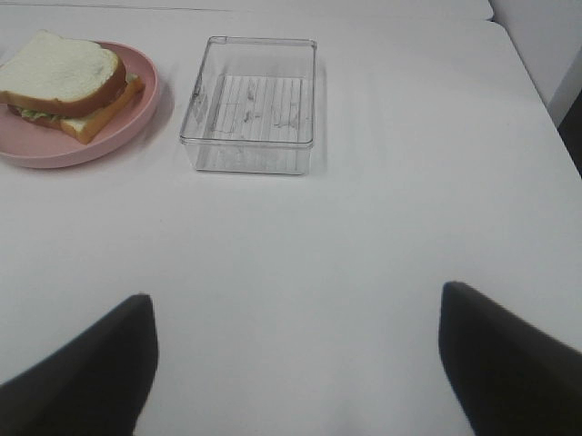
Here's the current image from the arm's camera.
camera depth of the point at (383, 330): 14.5 inches.
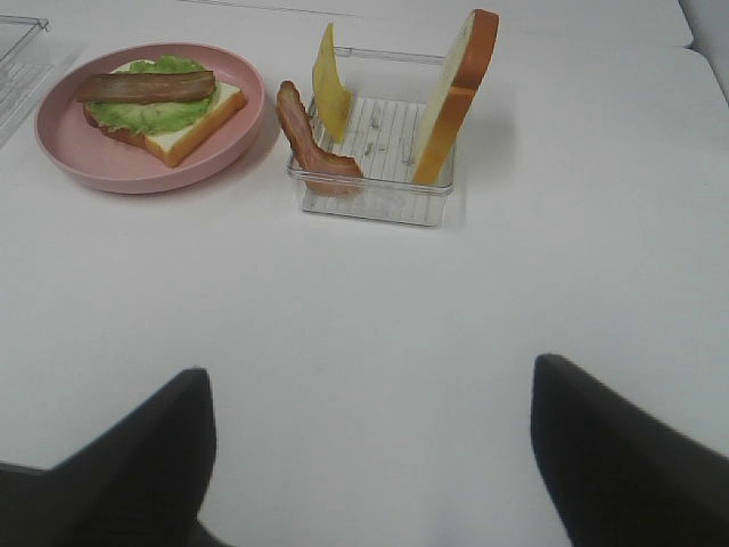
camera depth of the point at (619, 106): 23.1 inches.
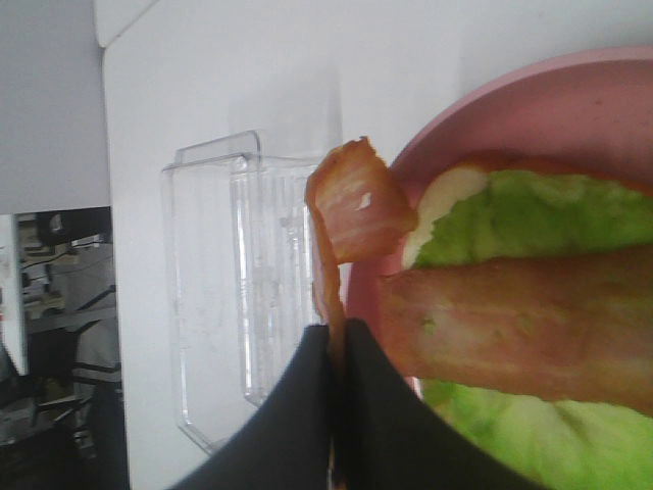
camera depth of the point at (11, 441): 94.7 inches.
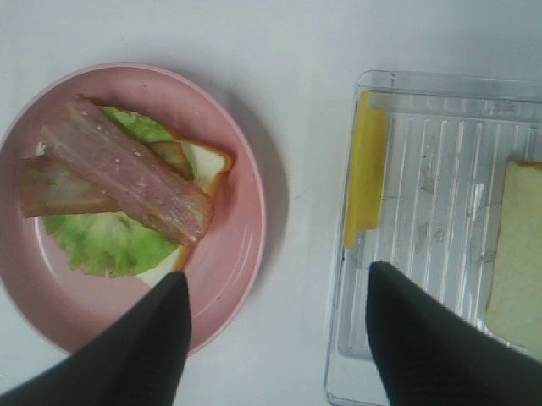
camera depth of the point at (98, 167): 11.3 inches.
